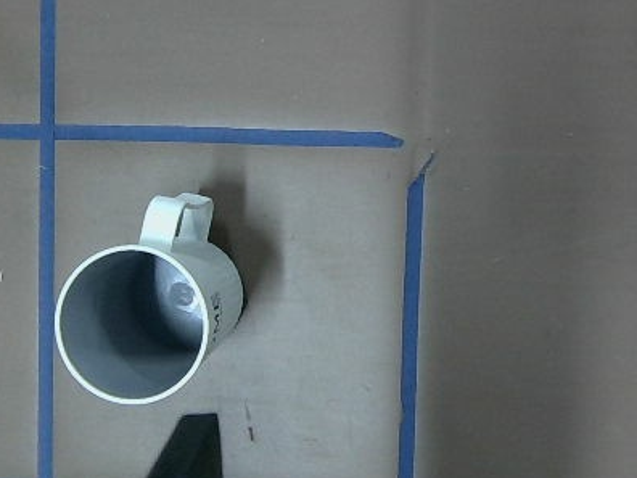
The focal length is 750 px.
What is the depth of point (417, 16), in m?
0.458
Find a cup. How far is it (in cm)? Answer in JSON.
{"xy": [143, 311], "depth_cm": 47.4}
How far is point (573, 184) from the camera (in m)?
0.461
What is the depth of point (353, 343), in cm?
47.3
